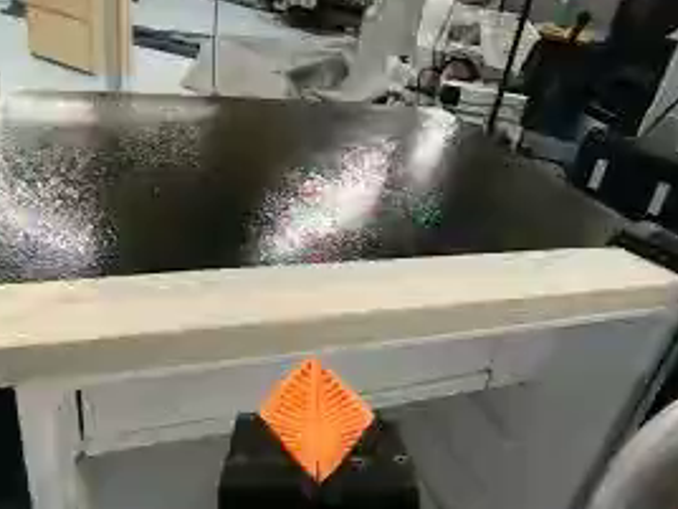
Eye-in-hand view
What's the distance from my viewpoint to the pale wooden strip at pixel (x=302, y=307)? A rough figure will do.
12 in
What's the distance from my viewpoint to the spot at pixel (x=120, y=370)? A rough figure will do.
11 in
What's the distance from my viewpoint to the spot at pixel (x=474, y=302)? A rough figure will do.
13 in
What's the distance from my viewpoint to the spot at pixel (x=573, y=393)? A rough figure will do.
20 in
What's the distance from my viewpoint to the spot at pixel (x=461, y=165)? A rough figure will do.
22 in
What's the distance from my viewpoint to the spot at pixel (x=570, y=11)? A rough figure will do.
121 in
